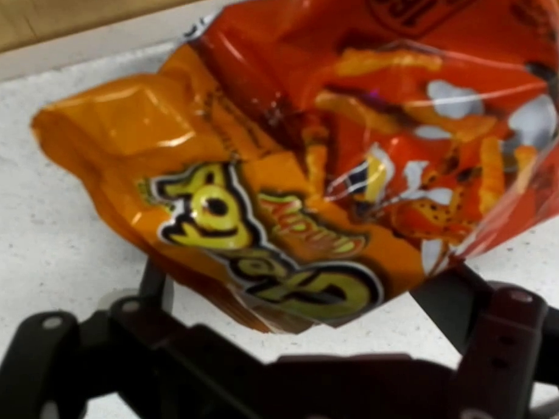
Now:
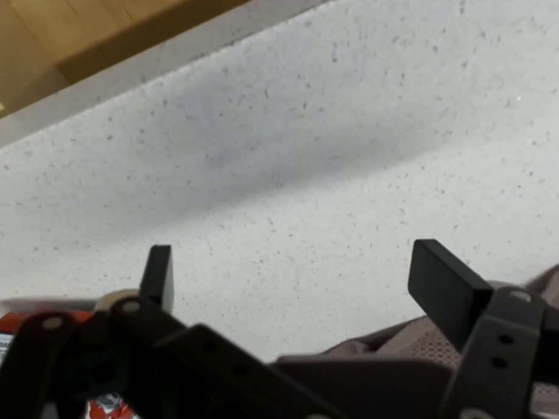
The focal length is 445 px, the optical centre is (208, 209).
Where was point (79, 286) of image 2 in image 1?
out of view
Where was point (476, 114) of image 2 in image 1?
hidden
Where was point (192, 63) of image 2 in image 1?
[3, 86]
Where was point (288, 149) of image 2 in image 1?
hidden
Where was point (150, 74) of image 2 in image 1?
out of view
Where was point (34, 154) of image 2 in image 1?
out of view
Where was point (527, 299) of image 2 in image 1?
on the gripper
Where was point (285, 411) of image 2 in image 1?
on the gripper
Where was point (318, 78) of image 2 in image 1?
hidden
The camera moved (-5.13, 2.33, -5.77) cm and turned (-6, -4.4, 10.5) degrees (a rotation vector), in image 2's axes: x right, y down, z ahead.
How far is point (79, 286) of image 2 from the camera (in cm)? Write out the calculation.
Same point in image 1: out of view, so can't triangulate
Estimated depth ~ 30.5 cm
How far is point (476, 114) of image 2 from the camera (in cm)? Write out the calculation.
Same point in image 1: hidden, so can't triangulate
Estimated depth ~ 21.2 cm
